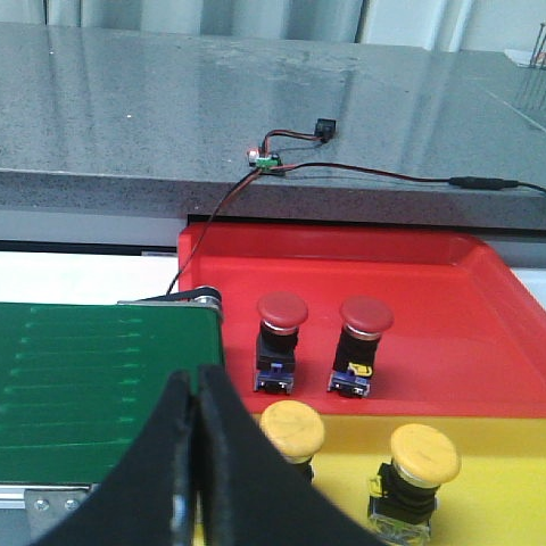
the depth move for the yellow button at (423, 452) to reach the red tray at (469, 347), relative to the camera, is farther
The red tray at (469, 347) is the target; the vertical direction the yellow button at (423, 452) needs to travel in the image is up.
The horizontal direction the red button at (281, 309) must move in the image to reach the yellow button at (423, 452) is right.
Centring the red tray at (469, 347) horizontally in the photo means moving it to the left.
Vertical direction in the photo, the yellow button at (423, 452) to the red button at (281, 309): up.
